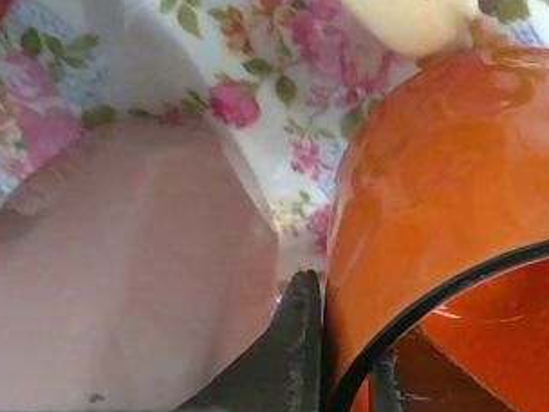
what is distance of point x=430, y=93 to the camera 5.3 inches
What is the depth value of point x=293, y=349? 3.9 inches
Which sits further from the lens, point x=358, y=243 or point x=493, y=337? Point x=493, y=337
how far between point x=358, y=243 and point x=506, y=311 2.7 inches
